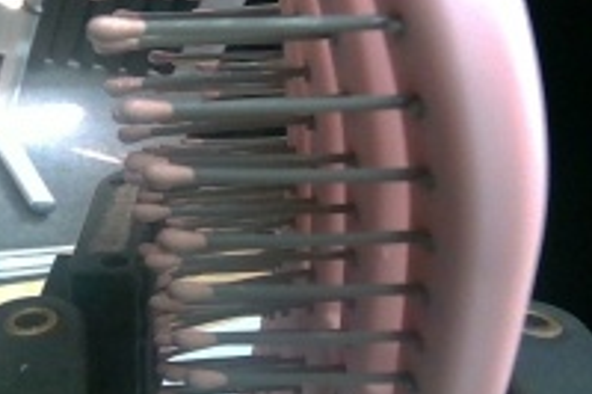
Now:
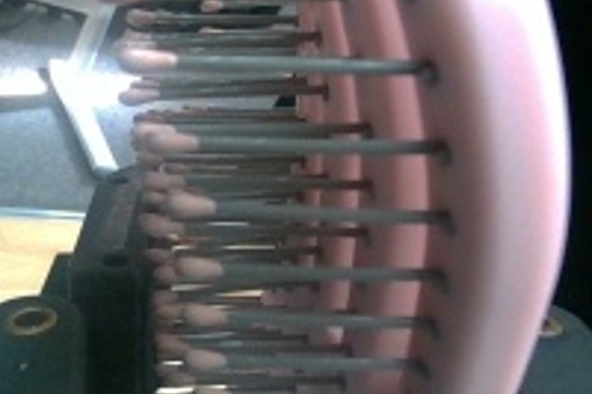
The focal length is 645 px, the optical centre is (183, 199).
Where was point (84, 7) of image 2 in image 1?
[0, 48]
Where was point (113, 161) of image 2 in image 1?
[49, 194]
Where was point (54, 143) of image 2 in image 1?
out of view
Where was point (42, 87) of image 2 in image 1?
out of view
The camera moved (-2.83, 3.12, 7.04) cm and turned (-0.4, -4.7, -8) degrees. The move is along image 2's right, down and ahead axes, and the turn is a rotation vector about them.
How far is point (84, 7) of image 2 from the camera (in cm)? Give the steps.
Same point in image 1: (0, 48)
Lens distortion: small
With the camera's turn undone = (0, 48) rotated by (0.4, 4.7, 8) degrees = (78, 26)
Parallax in y = 26 − 7 = 19 px
Pixels from centre = 26 − 199 = -173 px
Depth = (focal length × move down − pixels from centre × move ahead) / parallax = (645 × 3.12 − (-173) × 7.04) / 19 = (2012.4 − (-1217.92)) / 19 = 3230.32 / 19 = 170.0 cm
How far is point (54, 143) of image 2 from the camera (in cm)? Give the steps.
Same point in image 1: out of view, so can't triangulate
Depth by eye ≈ 161.8 cm
